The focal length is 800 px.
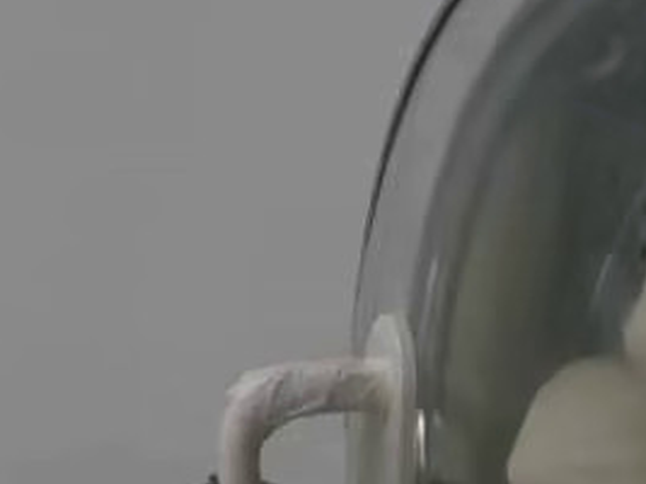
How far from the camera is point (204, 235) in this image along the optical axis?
537 mm

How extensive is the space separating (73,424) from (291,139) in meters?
0.243

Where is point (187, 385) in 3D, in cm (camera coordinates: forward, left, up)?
(52.9, 9.2, -9.8)

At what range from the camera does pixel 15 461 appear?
50.1cm

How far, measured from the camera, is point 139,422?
52.1 centimetres

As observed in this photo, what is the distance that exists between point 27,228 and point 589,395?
0.376 meters

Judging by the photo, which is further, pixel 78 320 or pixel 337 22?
pixel 337 22

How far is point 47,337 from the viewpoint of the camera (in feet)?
1.674

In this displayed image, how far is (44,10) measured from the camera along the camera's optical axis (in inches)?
20.34

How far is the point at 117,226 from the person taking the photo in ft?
1.721

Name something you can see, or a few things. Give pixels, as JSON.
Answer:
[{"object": "handle", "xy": [289, 405]}, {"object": "glass", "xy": [502, 209]}]

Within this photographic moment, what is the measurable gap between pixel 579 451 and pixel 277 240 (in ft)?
1.036

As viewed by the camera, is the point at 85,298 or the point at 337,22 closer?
the point at 85,298

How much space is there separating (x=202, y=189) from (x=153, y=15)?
12.0 cm

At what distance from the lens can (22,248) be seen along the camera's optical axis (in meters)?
0.509

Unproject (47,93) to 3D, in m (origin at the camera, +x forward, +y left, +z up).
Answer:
(0.516, 0.183, 0.099)

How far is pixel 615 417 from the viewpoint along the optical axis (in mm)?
256
